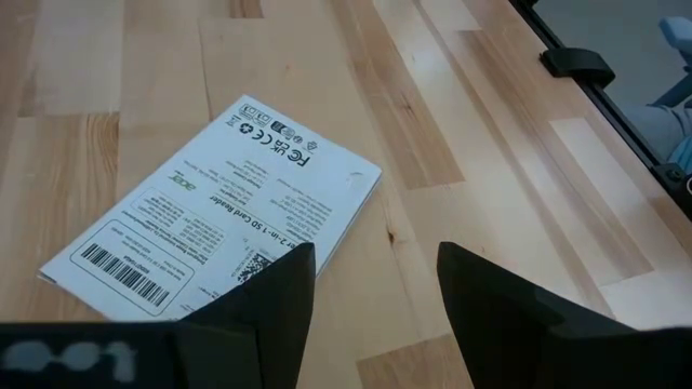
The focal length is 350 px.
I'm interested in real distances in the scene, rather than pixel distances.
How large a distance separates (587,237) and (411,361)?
0.131 meters

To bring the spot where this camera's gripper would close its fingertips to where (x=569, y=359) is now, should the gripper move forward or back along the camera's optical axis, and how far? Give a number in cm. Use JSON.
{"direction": "back", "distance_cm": 5.7}

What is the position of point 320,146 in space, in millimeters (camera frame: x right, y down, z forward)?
(-14, -26, 176)

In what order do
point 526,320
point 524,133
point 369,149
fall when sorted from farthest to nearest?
point 524,133, point 369,149, point 526,320

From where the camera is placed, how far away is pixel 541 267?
0.597 feet

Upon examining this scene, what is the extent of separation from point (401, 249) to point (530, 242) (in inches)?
2.94

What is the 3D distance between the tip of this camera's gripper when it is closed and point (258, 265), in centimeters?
5.3

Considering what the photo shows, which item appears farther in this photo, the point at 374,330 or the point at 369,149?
the point at 369,149

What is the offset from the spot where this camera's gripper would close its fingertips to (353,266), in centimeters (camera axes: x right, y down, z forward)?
(-0.8, 1.3, 5.3)

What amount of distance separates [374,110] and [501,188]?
0.090 m

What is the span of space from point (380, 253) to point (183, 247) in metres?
0.086

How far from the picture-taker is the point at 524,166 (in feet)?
0.718

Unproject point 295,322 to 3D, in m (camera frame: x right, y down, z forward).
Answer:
(-0.012, 0.029, 0.080)

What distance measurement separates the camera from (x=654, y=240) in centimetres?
20.7

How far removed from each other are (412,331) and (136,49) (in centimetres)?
22.2

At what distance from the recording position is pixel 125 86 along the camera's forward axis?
193 mm

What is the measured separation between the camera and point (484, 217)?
192 millimetres

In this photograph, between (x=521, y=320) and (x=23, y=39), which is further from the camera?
(x=23, y=39)

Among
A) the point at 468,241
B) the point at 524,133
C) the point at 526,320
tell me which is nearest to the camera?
the point at 526,320

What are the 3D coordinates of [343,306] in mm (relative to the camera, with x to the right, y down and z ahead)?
(-2, 47, 152)

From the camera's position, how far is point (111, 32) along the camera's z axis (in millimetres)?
212

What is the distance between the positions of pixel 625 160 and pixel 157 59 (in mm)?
314

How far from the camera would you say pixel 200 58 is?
0.705 feet

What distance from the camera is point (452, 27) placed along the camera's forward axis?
290 mm

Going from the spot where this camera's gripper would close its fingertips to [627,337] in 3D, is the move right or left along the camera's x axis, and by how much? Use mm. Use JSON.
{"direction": "right", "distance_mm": 25}

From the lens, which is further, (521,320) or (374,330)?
(374,330)

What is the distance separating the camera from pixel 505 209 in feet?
0.649
